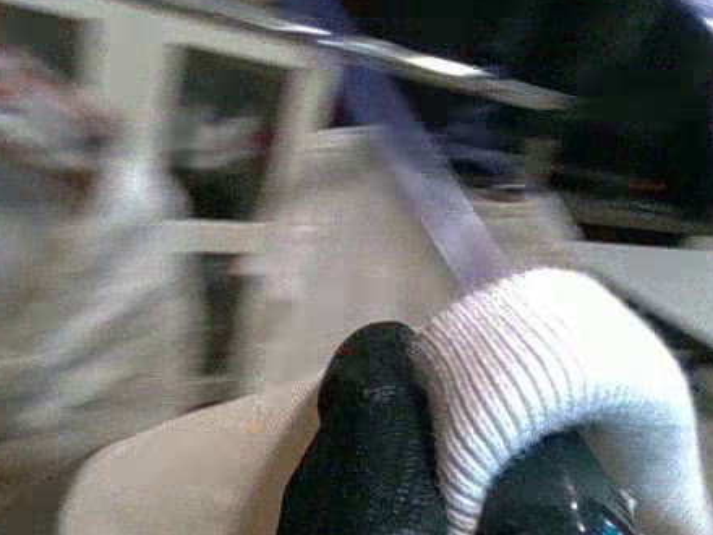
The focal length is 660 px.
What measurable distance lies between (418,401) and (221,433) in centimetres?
5.2

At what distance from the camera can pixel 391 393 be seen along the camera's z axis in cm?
6.7

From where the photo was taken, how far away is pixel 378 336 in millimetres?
76

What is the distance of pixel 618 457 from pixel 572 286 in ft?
0.071

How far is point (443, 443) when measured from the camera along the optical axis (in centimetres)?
6.3

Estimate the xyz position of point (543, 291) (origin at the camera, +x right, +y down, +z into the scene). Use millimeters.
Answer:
(19, 2, 68)

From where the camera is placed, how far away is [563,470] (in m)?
0.061

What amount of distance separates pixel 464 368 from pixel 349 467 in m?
0.015

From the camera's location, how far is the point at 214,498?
0.349 feet

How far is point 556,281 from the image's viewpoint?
69mm

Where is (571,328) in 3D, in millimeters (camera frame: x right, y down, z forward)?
(21, 6, 64)

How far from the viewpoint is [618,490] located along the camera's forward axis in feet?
0.214

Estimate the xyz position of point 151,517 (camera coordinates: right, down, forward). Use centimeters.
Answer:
(-3.5, 4.2, 11.0)

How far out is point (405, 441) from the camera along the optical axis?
6.3 centimetres

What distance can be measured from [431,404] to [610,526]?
0.020 meters

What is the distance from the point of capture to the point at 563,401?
0.062 metres
